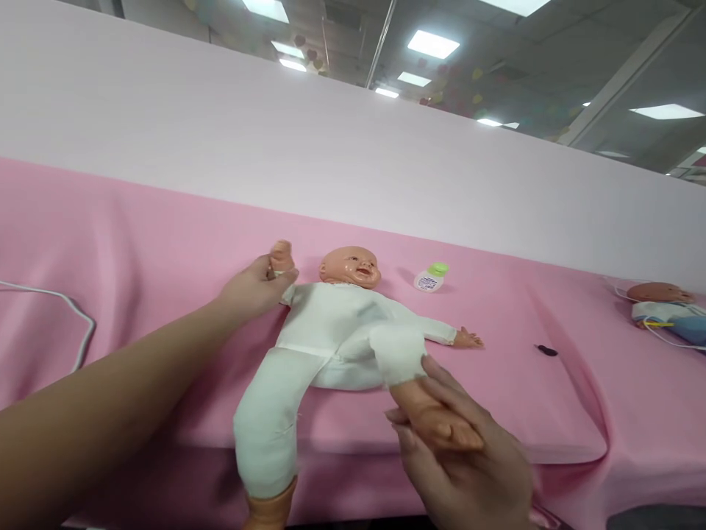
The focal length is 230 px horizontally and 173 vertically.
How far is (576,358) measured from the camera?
47.6 centimetres

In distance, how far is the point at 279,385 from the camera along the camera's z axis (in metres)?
0.236

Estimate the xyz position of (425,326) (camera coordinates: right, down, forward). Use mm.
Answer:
(120, 136, 400)

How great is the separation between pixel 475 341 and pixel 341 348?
283 millimetres

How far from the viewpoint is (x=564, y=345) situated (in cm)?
50.5

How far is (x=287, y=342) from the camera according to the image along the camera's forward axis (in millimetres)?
296

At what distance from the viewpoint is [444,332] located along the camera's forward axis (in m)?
0.404

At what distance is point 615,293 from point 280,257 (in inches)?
53.18

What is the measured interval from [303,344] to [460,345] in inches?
11.33

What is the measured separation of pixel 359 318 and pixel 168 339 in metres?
0.223

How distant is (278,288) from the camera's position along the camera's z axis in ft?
1.026

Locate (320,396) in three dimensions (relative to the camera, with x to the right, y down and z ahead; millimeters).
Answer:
(-40, 210, 281)

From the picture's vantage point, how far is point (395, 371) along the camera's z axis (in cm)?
21.1

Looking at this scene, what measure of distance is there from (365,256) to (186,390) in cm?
33.9

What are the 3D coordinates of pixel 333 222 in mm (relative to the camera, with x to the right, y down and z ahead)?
(-60, -165, 694)

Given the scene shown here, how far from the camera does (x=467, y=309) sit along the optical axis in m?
0.563

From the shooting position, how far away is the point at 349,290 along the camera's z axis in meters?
0.393
